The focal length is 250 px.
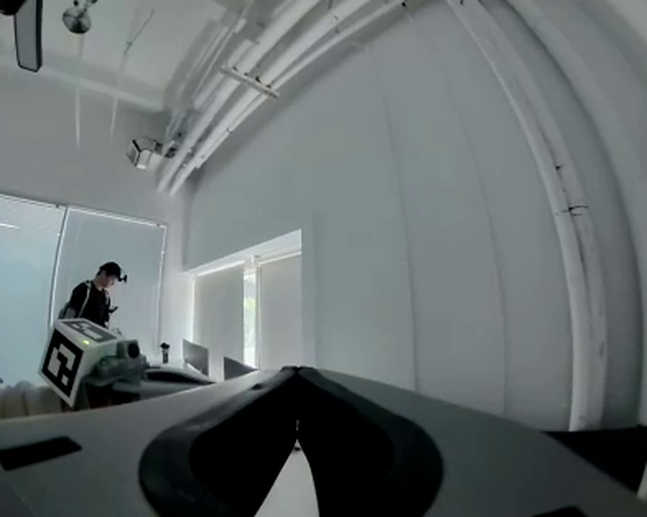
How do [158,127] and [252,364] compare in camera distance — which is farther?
[158,127]

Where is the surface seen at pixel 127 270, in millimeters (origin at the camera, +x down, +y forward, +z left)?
(172, 2366, 2245)

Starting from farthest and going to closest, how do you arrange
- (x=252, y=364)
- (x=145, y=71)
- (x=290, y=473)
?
1. (x=145, y=71)
2. (x=252, y=364)
3. (x=290, y=473)

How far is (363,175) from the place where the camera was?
1.14 m

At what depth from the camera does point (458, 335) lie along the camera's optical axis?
0.78 meters

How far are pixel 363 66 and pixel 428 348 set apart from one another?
1.49 metres

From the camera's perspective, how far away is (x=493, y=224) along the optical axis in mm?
747

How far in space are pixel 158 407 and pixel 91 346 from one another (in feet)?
0.72

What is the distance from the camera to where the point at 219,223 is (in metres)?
2.18

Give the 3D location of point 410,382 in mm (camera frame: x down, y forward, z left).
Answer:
(455, 854, -324)

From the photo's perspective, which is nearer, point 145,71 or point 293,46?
point 293,46

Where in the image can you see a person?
(94,297)

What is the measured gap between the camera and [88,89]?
1912mm

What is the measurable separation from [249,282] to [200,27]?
254.9cm

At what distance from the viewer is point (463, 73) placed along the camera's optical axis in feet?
2.72

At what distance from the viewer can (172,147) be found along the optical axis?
2268mm

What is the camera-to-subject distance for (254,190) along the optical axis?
1819 mm

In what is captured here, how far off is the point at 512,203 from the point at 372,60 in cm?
110.4
